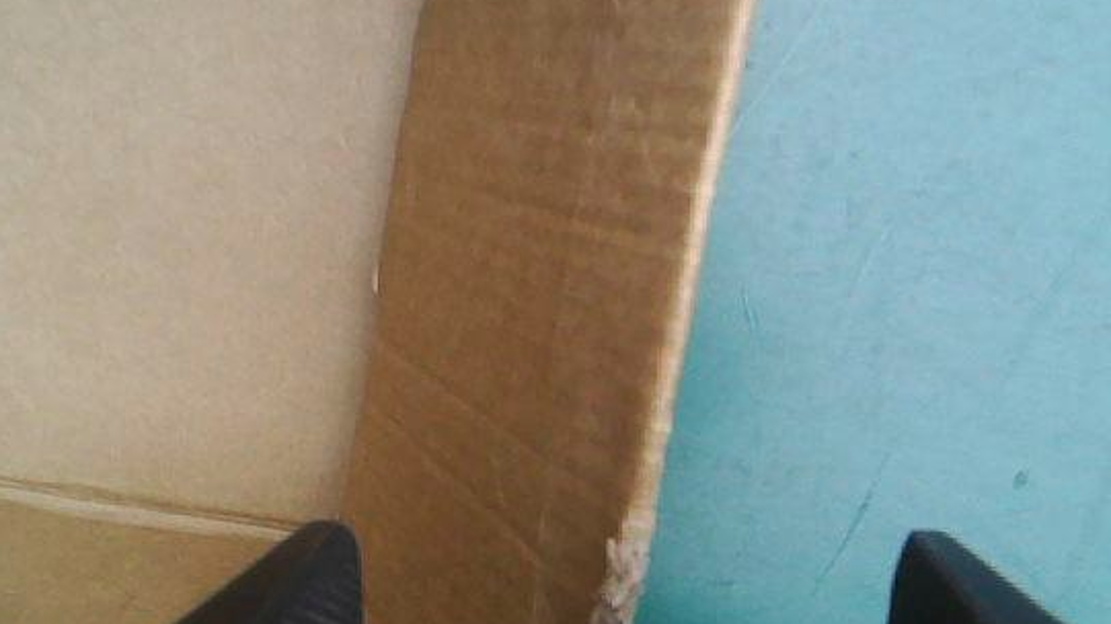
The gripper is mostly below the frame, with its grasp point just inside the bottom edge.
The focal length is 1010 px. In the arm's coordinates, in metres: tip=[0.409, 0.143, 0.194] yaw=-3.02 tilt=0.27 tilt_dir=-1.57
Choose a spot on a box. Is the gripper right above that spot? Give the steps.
Box: at (218, 349)
Spot straight below the gripper: (626, 593)
Gap right in the picture ≈ -0.084 m
Gap up in the picture ≈ 0.017 m
Picture right, in the arm's axes = (cos(yaw), sin(yaw)) = (cos(-3.02), sin(-3.02)) = (-0.993, -0.121)
Picture up, in the arm's axes = (-sin(yaw), cos(yaw)) = (0.121, -0.993)
Move = gap right · picture right + gap up · picture up = -0.084 · (-0.993, -0.121) + 0.017 · (0.121, -0.993) = (0.085, -0.007) m
Goal = tip + move = (0.409, 0.143) + (0.085, -0.007) = (0.494, 0.136) m
Distance to move = √(0.085² + (-0.007)²) = 0.085 m
Lined up (within 0.02 m)? 0.085 ≥ 0.02, so no
